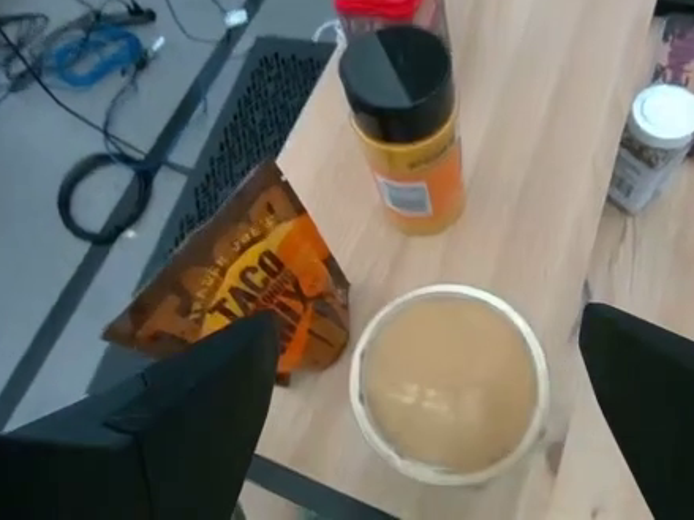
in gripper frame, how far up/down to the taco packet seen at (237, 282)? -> 2.9 centimeters down
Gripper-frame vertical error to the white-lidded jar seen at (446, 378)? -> 3.3 centimeters down
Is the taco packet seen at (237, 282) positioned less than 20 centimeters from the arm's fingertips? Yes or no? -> yes
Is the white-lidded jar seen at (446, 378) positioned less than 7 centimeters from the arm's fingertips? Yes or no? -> yes
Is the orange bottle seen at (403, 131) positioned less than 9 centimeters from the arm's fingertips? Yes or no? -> no
